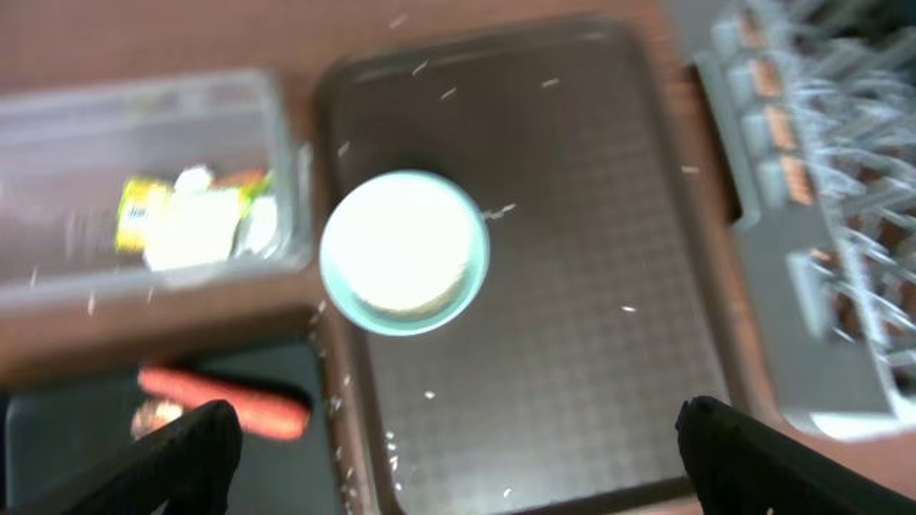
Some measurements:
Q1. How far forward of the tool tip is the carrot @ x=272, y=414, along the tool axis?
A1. About 7.2 inches, forward only.

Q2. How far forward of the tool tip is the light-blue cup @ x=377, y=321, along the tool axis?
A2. About 8.8 inches, forward only.

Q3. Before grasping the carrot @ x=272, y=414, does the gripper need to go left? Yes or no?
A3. Yes.

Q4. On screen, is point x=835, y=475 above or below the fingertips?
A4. Point x=835, y=475 appears below the fingertips in the frame.

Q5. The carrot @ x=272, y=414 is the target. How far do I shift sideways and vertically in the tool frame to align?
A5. It's 5.4 inches left and 7.1 inches down.

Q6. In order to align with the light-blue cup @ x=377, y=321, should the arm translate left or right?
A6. That's left.

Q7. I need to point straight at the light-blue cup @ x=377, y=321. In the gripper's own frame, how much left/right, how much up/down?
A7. Go 2.5 inches left and 4.9 inches down.

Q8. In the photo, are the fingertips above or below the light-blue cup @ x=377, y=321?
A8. In the photo, the fingertips are below the light-blue cup @ x=377, y=321.

